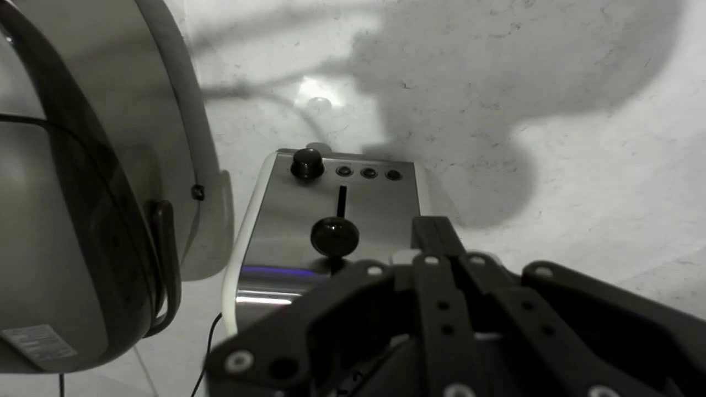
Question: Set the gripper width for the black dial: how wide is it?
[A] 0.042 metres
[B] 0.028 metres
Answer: [B] 0.028 metres

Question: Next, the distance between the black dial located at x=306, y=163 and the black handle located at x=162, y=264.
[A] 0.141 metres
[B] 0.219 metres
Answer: [A] 0.141 metres

